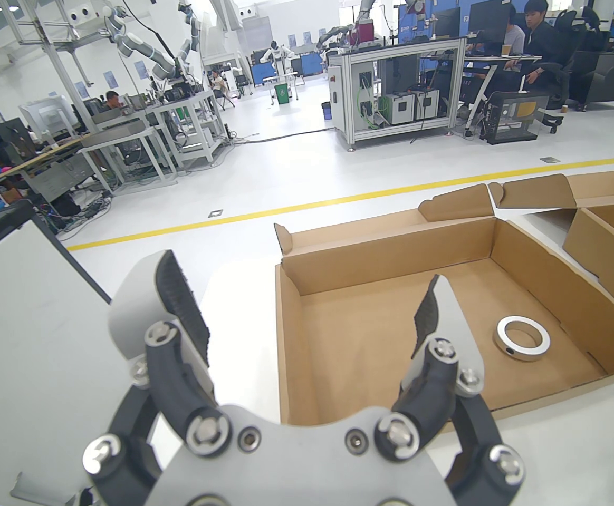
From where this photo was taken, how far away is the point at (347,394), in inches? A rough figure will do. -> It's roughly 10 in from the lens.
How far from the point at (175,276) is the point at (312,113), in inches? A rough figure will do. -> Roughly 196 in.
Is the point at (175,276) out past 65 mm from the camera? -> Yes.
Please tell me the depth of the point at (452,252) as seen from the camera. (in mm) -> About 370 mm from the camera.
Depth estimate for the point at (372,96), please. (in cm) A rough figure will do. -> Depth: 276 cm.
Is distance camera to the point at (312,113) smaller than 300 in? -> Yes.
